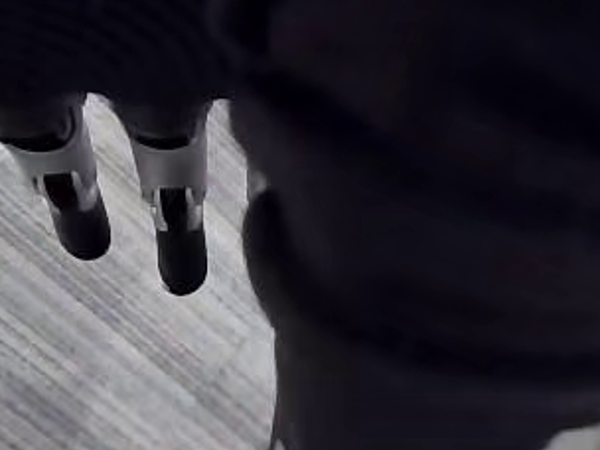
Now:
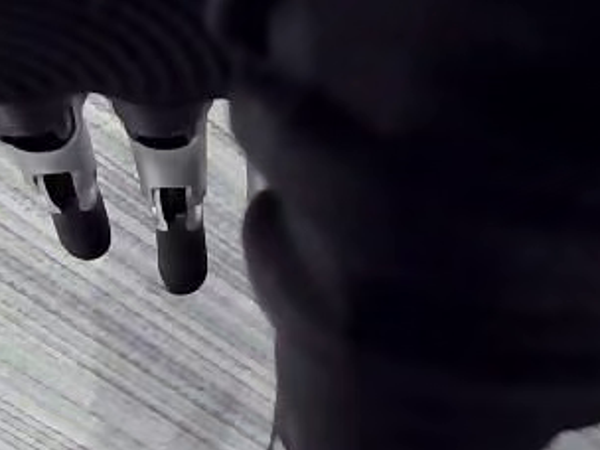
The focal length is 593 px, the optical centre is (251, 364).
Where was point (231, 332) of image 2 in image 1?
[34, 320]
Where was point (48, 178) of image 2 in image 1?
on the gripper
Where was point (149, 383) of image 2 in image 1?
out of view
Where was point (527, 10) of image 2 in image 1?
on the gripper
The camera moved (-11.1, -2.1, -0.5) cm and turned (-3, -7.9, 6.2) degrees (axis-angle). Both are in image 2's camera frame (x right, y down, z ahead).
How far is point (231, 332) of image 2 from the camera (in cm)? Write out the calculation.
Same point in image 1: (34, 320)
Lens distortion: small
With the camera's turn undone = (34, 320) rotated by (3, 7.9, -6.2) degrees = (117, 310)
Parallax in x = 117 - 231 = -114 px
Pixels from centre = 117 - 251 = -134 px
Depth = (focal length * move right - pixels from centre * move ahead) / parallax = (593 * (-11.1) - (-134) * (-0.5)) / (-114) = (-6582.3 - 67) / (-114) = -6649.3 / (-114) = 58.3 cm
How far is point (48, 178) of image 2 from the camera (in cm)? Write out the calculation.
Same point in image 1: it moves with the camera, so can't triangulate
Depth by eye: about 16.5 cm
